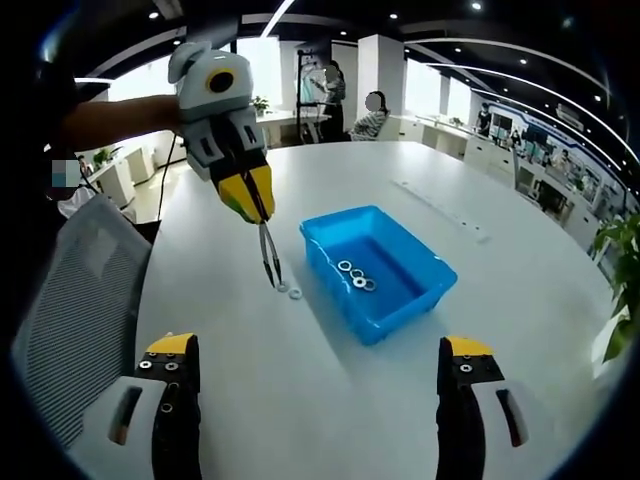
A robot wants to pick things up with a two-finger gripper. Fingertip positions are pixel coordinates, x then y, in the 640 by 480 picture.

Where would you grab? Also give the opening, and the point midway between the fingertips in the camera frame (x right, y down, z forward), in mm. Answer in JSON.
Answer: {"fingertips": [[410, 296], [444, 320]], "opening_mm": 48, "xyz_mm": [113, 68, 199]}

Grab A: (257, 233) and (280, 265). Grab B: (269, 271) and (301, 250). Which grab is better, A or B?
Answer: A

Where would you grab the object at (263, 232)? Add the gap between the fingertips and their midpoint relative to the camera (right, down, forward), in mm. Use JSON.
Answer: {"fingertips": [[255, 254], [276, 239]], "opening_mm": 29, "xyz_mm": [-54, 2, 203]}

